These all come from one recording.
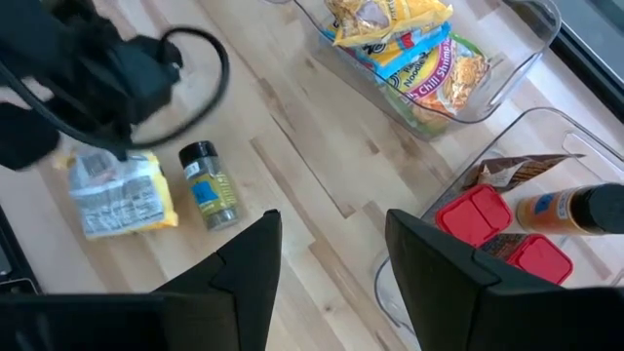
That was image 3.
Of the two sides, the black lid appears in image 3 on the left.
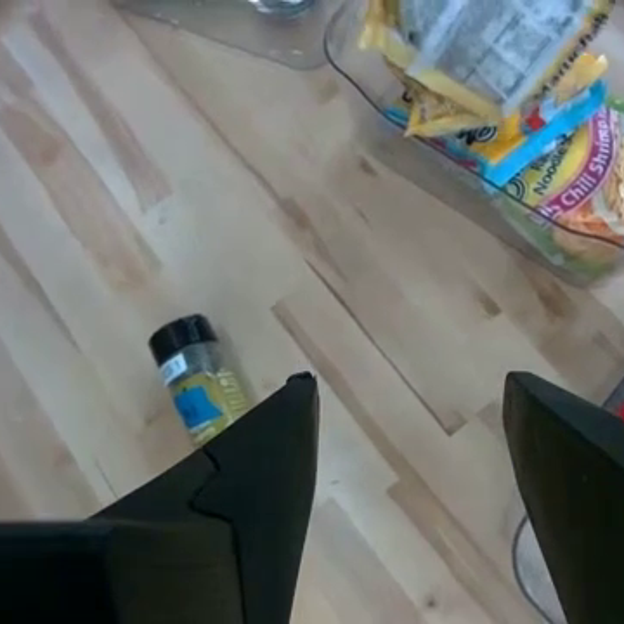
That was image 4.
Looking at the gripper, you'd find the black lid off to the left in this shot.
